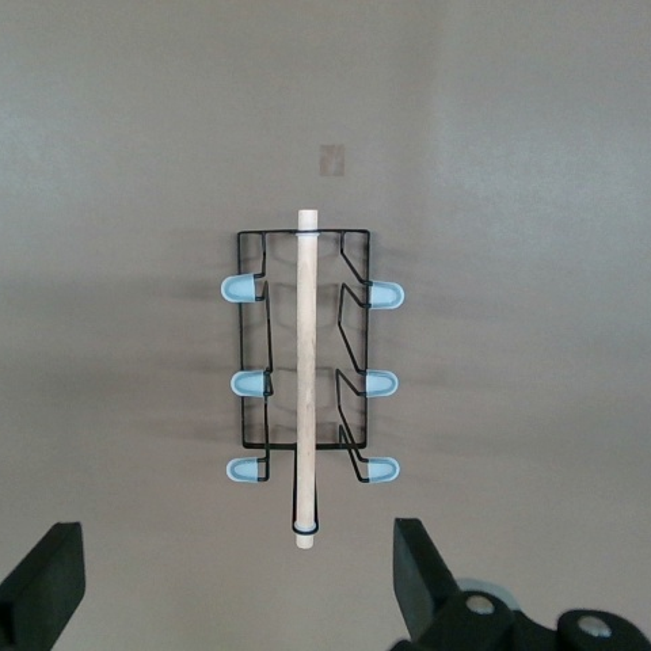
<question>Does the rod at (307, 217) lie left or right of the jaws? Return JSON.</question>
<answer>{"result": "right"}</answer>
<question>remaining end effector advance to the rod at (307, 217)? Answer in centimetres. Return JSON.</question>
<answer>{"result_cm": 20.5}</answer>
